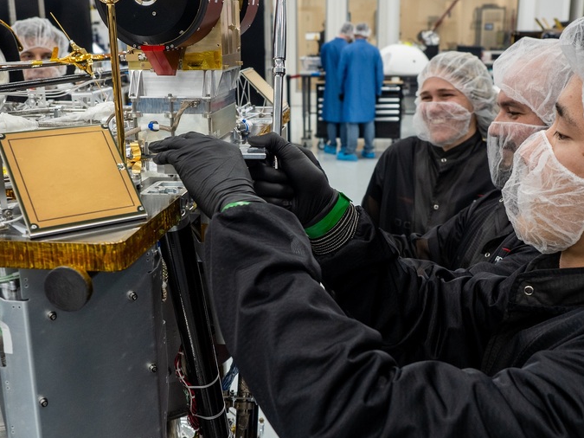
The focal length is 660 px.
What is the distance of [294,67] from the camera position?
33.6 ft

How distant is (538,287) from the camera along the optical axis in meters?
0.88

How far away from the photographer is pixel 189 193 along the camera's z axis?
0.92 metres

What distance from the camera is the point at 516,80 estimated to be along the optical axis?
159cm

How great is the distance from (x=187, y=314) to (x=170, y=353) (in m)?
0.12

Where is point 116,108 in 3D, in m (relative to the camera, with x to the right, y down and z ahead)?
(-0.25, -0.16, 0.95)

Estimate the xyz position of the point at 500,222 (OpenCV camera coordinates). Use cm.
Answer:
(50, 1, 159)

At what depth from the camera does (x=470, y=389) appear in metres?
0.69

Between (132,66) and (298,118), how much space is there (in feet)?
26.7

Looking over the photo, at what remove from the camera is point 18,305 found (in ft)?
2.60

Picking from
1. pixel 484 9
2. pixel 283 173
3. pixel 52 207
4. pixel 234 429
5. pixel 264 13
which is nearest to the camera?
pixel 52 207

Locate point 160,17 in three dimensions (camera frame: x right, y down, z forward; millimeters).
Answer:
(-207, -317, 1050)

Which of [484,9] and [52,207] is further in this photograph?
[484,9]

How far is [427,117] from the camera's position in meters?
2.31

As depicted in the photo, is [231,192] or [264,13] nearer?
[231,192]

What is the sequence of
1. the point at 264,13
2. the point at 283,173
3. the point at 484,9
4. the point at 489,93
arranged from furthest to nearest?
the point at 484,9
the point at 264,13
the point at 489,93
the point at 283,173

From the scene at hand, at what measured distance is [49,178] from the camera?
82cm

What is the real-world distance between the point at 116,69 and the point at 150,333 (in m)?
0.37

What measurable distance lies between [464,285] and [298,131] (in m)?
7.01

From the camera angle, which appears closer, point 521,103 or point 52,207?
point 52,207

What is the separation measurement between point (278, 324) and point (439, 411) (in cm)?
19

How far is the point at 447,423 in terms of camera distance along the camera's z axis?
0.67m

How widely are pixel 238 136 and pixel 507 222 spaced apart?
0.67 meters
